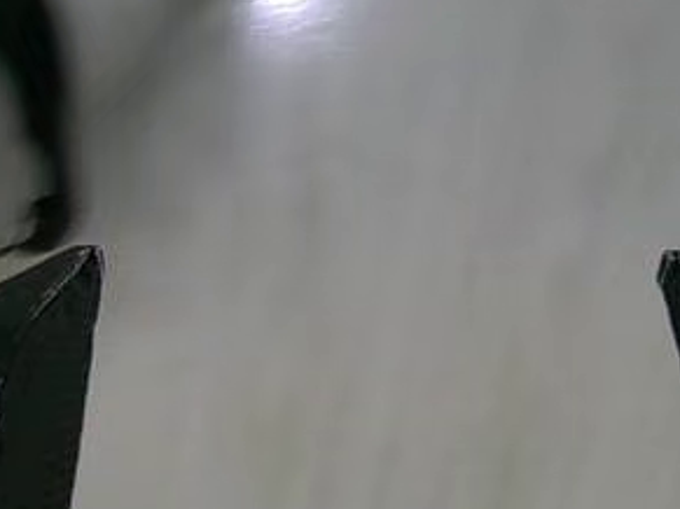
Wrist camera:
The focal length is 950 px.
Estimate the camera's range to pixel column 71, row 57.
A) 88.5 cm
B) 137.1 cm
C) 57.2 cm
C)
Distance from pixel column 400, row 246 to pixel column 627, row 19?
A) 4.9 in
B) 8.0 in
B)
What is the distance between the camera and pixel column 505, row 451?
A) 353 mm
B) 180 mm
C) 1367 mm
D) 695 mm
D)
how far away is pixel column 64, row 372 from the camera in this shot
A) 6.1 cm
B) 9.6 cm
B)
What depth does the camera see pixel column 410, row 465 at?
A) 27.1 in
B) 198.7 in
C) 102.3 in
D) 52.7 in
A)
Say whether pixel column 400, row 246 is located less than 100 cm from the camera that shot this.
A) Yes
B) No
A)
